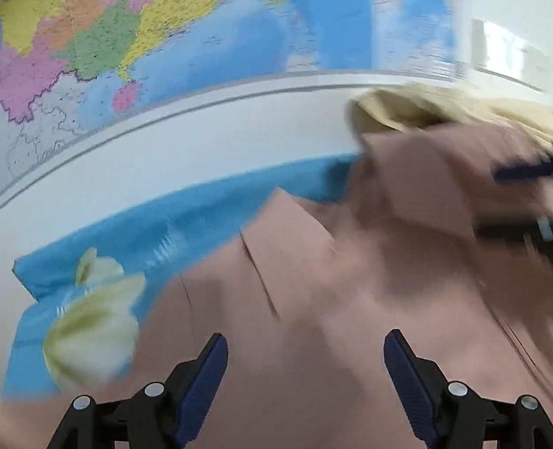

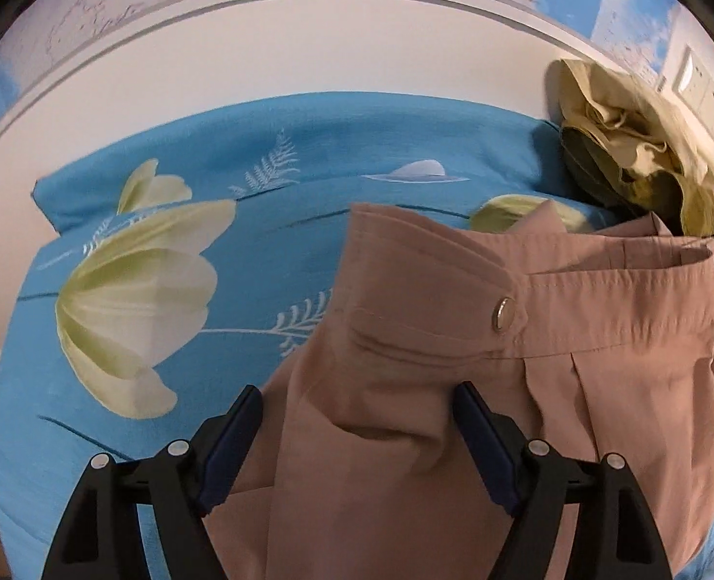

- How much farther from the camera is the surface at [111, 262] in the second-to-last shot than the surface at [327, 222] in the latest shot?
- 16.1 cm
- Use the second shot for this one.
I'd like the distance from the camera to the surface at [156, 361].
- 13.3 cm
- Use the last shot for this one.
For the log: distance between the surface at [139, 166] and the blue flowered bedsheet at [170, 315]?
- 16.7 cm
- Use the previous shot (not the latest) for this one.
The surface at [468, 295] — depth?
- 18.0 cm
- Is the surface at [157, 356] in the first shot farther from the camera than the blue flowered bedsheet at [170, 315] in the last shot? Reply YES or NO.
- YES
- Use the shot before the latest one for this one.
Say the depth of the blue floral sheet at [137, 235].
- 34.1 cm
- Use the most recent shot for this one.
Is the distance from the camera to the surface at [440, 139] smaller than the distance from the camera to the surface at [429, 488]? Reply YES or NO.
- NO
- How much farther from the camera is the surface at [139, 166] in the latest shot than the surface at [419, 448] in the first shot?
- 9.7 cm
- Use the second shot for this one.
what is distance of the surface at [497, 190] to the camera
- 21.1 cm
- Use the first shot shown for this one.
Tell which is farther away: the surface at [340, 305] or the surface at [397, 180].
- The surface at [397, 180]
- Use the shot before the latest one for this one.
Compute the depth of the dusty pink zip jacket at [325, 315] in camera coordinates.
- 18.1 cm
